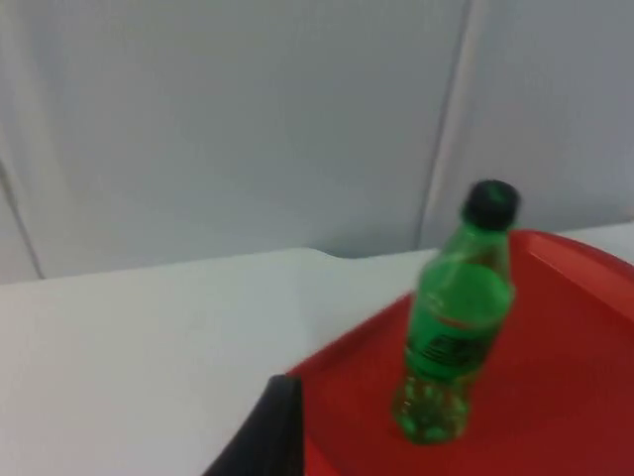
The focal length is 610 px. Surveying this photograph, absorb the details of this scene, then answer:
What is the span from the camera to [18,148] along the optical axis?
19.87 inches

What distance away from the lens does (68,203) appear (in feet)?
1.817

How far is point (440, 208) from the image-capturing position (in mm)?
662

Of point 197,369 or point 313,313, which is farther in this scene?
point 313,313

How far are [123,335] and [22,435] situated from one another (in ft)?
0.382

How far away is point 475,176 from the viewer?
63.8cm

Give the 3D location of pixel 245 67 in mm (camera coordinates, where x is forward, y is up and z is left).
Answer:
(498, 148, 62)

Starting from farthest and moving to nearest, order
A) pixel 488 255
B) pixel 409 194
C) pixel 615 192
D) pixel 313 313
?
pixel 615 192, pixel 409 194, pixel 313 313, pixel 488 255

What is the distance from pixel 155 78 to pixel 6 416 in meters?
0.299

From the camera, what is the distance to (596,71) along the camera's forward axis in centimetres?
57.5

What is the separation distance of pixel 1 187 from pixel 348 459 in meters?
0.370

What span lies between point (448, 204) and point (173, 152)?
11.69 inches

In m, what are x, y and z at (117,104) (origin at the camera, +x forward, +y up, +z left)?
(0.497, 0.117, 0.165)

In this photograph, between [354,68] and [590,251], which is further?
[590,251]

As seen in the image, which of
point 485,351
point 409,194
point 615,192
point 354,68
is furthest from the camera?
point 615,192

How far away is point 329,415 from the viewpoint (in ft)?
1.653

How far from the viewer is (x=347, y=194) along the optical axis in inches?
24.35

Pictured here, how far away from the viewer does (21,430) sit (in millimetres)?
490

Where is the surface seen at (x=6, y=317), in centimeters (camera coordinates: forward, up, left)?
(57.4, -6.4, 29.4)

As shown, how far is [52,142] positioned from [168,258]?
0.549 ft

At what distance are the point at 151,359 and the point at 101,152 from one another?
0.611 ft

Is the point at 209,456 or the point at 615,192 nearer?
the point at 209,456

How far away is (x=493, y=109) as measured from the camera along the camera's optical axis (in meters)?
0.581
